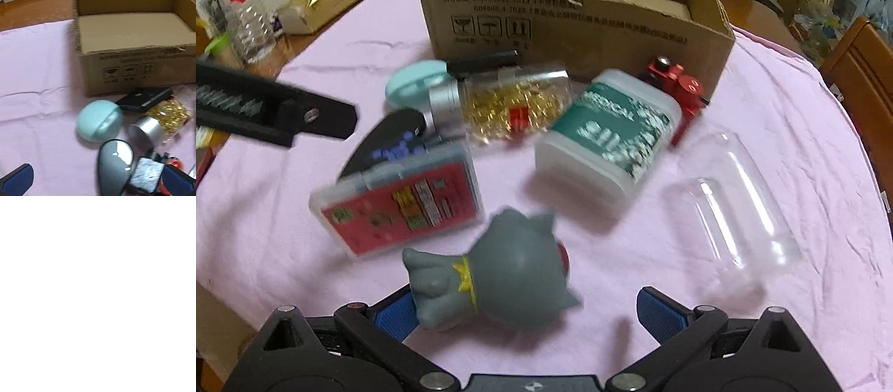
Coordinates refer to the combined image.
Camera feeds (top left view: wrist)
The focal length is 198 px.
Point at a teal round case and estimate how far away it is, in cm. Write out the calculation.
Pixel: (99, 121)
Endpoints: (76, 121), (123, 121)
Size in pixels = 123 - 76 = 47 px
Actual size ≈ 5.7 cm
Depth = focal length * actual size / size in pixels = 198 * 5.7 / 47 = 24.0 cm
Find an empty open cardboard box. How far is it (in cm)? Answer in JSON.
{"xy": [154, 65], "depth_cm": 24.6}
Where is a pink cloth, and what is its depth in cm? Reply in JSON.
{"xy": [21, 100], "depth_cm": 28.2}
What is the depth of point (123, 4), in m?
0.398
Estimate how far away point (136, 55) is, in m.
0.229
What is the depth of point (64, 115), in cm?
26.4
